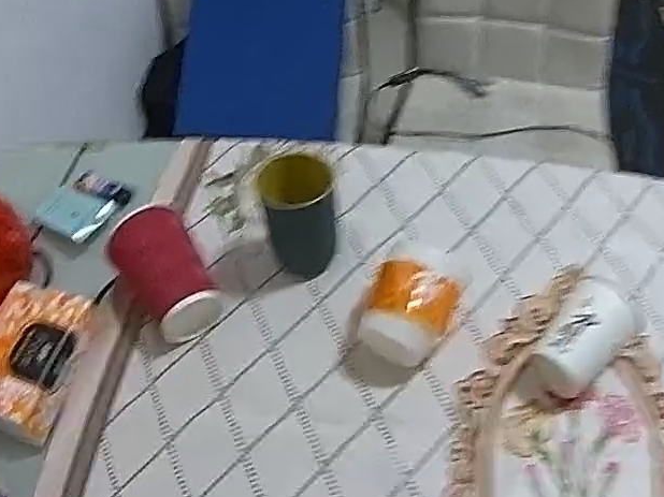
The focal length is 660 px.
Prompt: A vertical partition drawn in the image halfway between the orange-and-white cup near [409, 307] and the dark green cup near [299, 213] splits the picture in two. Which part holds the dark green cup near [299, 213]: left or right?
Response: Left.

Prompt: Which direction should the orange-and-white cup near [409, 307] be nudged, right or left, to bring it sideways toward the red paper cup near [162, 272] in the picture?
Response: Left.

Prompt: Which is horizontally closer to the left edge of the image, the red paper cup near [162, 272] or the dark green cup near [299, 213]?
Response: The red paper cup.

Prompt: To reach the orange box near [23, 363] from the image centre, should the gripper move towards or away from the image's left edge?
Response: Towards.

